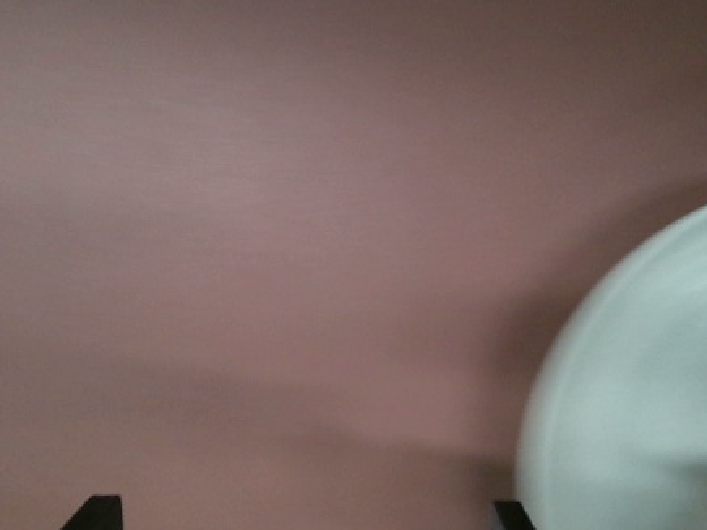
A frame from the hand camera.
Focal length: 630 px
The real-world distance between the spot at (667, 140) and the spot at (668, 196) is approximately 0.9 inches.
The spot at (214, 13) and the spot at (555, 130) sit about 6.0 inches from each other.
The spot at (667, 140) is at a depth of 9.7 inches.
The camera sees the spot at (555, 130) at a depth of 9.9 inches.
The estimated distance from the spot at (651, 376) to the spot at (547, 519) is 2.7 inches.
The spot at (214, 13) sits 10.8 inches from the camera.
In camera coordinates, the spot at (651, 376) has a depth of 9.5 inches.
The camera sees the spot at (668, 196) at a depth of 9.7 inches.
